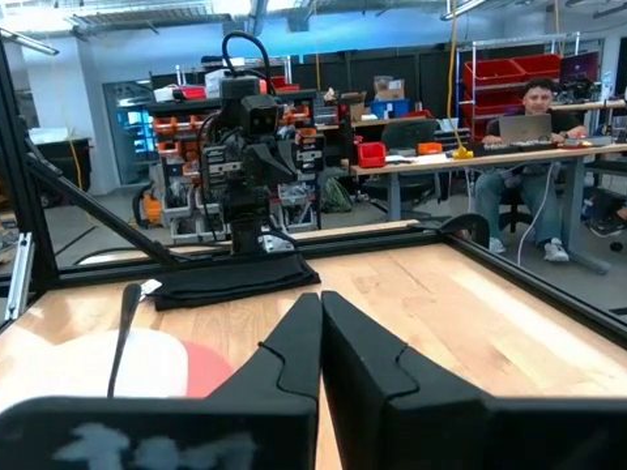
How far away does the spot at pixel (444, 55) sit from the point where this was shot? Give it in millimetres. 4632 mm
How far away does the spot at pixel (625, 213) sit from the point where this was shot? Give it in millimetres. 2816 mm
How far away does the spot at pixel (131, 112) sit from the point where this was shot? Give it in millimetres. 4975 mm
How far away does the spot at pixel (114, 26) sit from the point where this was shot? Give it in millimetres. 4786 mm
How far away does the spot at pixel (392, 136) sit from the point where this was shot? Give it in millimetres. 2909 mm
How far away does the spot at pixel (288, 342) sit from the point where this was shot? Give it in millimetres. 75 mm
